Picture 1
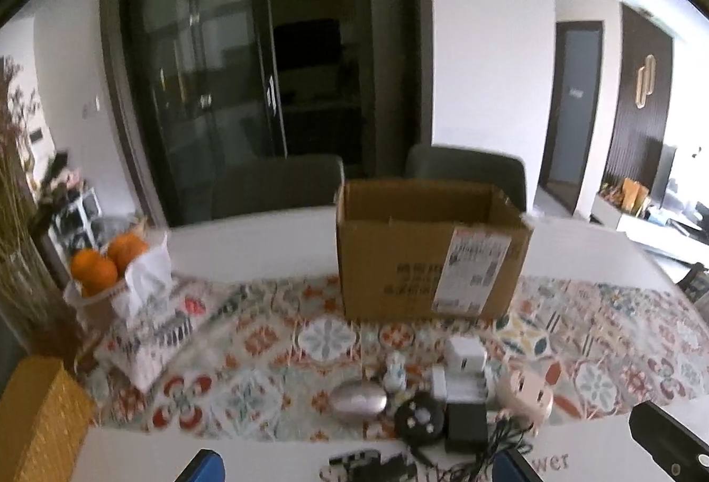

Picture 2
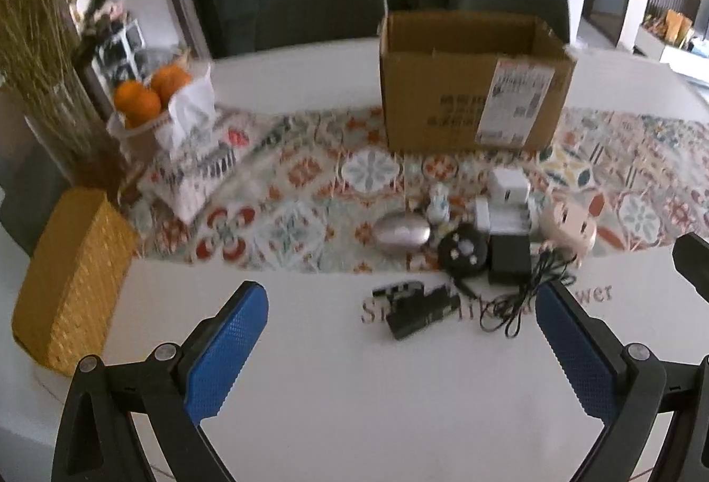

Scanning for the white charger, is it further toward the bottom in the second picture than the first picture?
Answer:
no
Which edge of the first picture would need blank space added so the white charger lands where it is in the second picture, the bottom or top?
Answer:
bottom
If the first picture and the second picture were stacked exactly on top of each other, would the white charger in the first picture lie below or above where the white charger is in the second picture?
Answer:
below
